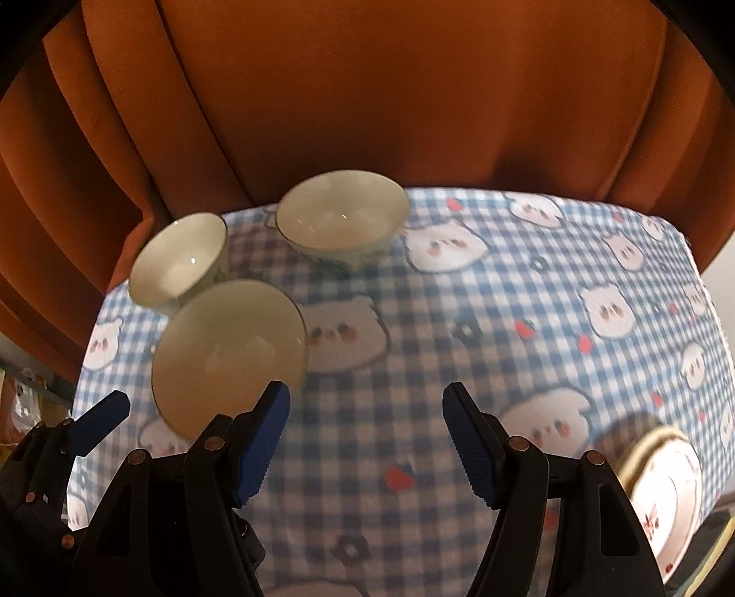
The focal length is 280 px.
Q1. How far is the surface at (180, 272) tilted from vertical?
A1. 42°

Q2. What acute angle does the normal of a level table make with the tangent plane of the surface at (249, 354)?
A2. 63°

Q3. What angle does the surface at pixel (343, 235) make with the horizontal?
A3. 9°

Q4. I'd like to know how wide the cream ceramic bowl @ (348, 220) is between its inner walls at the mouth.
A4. 116 mm

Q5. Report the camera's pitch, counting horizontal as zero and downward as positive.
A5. 56°

